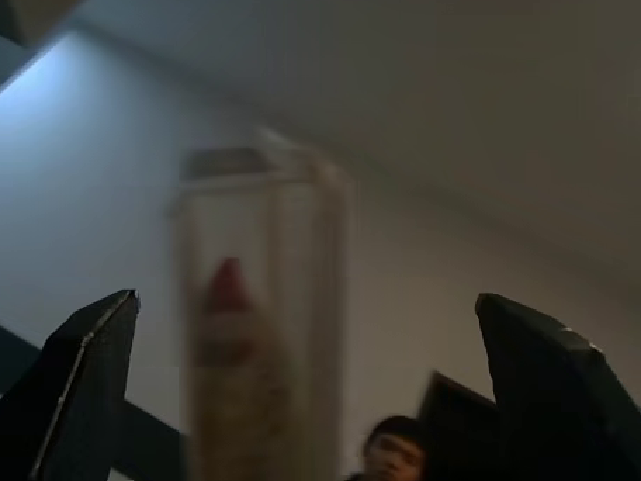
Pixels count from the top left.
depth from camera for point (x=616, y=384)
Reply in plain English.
81 millimetres.
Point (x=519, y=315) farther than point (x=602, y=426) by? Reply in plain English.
27 millimetres.
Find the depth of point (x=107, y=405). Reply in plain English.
I'd say 89 millimetres.
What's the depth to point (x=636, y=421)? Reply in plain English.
75 millimetres or so.
